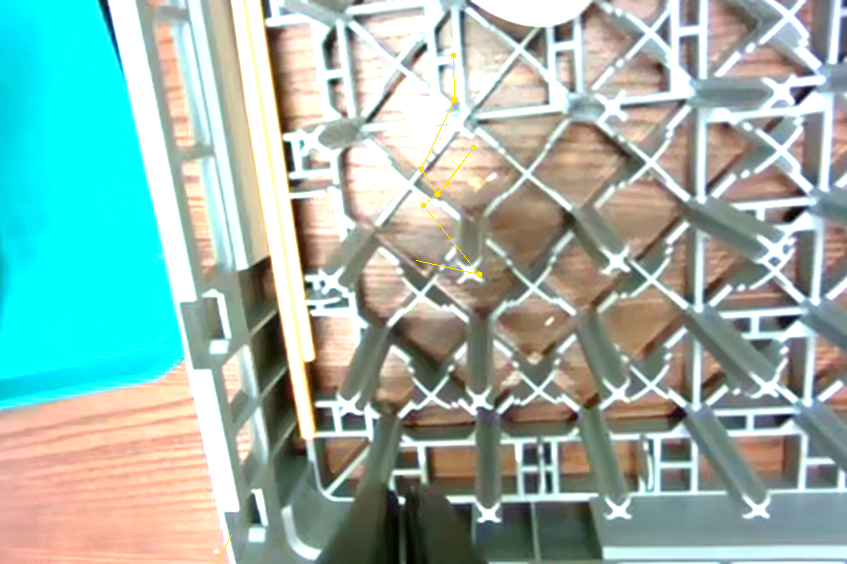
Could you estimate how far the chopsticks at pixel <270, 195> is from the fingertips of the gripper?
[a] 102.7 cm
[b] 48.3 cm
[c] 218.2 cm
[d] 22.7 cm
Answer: [d] 22.7 cm
